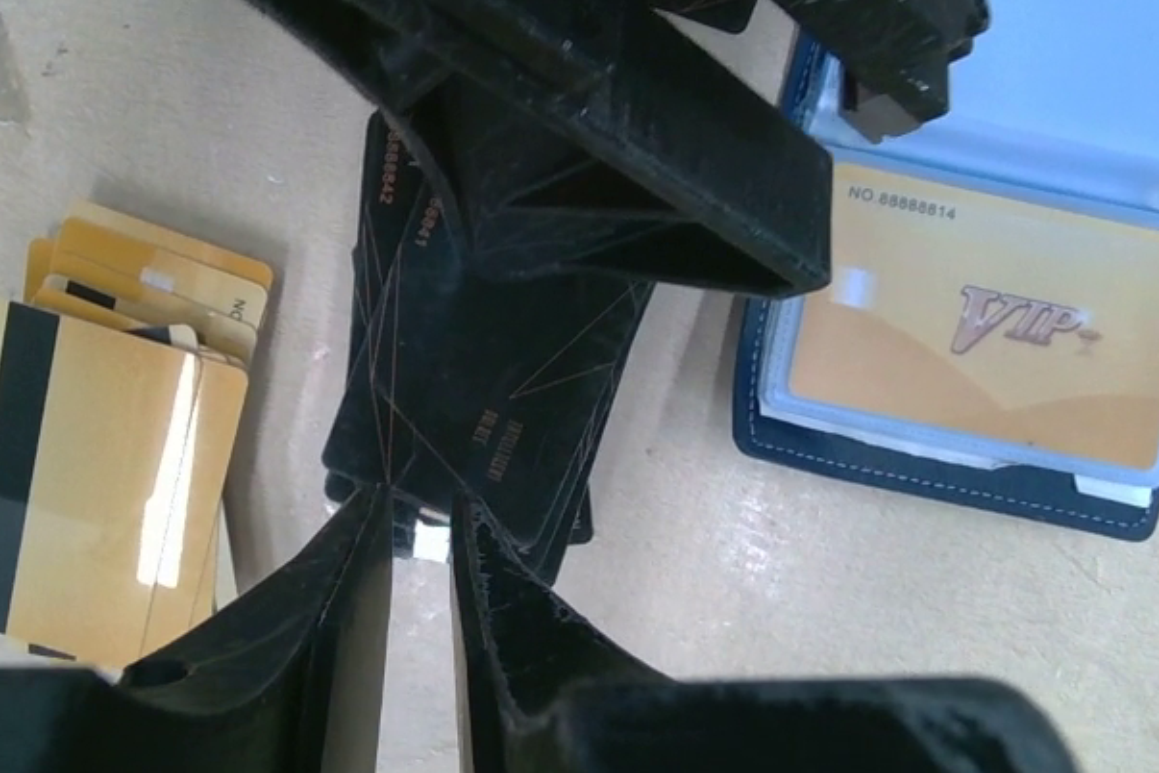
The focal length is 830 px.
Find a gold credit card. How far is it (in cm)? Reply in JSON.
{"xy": [996, 318], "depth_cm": 18.4}
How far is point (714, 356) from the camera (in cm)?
21.0
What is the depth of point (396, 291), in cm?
18.4
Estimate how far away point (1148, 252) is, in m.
0.18
